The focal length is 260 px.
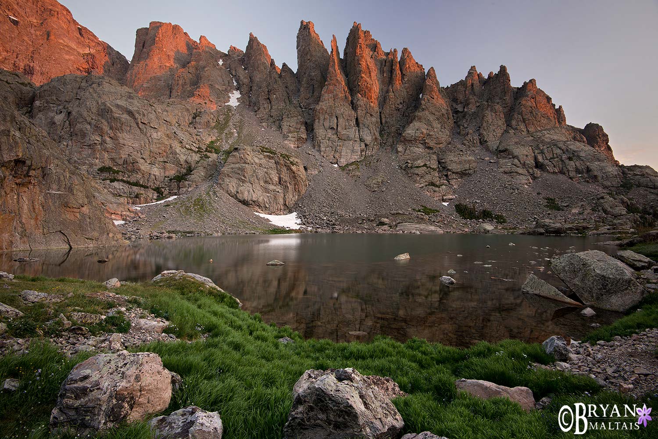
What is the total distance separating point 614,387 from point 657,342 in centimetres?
508

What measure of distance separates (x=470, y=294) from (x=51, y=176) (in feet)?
200

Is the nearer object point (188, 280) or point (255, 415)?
point (255, 415)

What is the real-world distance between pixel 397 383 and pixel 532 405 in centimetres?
295

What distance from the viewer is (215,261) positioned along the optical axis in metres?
34.2

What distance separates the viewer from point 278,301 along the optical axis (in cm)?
1783

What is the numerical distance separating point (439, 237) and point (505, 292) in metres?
60.1

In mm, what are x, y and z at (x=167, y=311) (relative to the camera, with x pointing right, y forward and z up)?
(-6179, 10039, -3521)

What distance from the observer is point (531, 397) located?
6.11m

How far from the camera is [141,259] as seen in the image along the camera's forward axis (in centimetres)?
3438

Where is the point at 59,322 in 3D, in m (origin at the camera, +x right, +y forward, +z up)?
(-7.09, 6.91, -2.70)

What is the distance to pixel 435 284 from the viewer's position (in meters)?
22.3

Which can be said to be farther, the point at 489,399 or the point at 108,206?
the point at 108,206

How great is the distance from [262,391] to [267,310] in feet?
37.5

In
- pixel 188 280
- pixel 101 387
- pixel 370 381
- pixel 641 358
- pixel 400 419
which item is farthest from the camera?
pixel 188 280

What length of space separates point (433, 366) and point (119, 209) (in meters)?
88.4

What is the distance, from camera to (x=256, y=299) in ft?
60.2

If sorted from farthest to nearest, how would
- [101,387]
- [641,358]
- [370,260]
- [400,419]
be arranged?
[370,260] > [641,358] > [400,419] > [101,387]

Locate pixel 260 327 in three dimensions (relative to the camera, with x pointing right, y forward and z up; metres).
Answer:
(-2.95, 11.35, -4.68)

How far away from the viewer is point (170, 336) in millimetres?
8414

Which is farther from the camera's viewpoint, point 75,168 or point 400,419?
point 75,168

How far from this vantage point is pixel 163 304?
10.6m

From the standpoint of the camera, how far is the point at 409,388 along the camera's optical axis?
21.7ft
